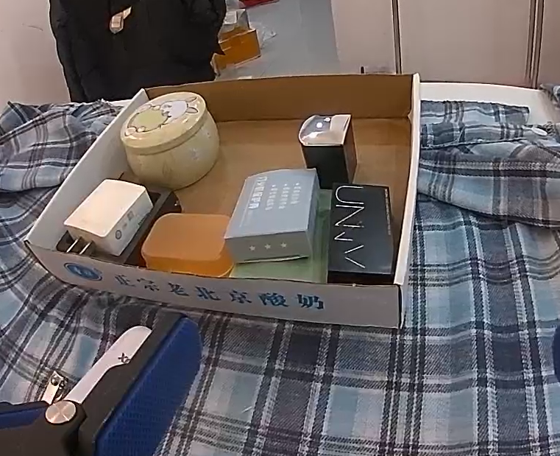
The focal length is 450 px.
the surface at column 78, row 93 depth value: 155.5 centimetres
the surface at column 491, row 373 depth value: 18.6 centimetres
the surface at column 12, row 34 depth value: 159.4 centimetres
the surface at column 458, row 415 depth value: 17.9 centimetres
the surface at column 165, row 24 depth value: 135.9 centimetres
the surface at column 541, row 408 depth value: 16.7 centimetres
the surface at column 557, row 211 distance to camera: 22.2 centimetres
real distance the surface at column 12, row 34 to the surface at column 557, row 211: 208.7 centimetres
